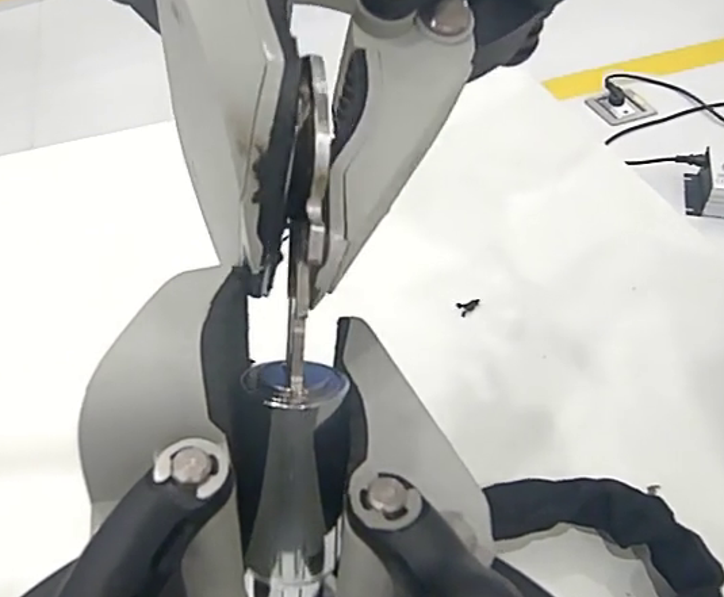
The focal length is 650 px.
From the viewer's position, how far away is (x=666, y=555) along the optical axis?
247 millimetres

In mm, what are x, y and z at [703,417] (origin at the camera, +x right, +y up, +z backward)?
(157, -55, -309)

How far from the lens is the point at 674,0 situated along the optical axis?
1.891 meters

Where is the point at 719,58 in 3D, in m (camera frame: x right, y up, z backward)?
(0.872, 0.585, -1.670)

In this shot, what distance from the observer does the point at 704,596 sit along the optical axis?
230mm

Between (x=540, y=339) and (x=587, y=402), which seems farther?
(x=540, y=339)

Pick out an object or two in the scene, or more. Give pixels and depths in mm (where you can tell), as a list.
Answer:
- key (297, 282)
- lock (286, 500): 97 mm

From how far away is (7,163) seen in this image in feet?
1.576

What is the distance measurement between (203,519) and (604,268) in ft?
1.118

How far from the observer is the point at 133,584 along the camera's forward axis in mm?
74

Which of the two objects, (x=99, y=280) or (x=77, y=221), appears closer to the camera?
(x=99, y=280)

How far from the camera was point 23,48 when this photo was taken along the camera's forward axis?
2.065 m

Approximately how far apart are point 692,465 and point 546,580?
0.088 metres

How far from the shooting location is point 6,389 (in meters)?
0.280

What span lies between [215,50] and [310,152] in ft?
0.069

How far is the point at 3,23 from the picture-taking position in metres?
2.214

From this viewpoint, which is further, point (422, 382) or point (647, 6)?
point (647, 6)

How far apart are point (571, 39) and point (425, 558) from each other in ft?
6.355
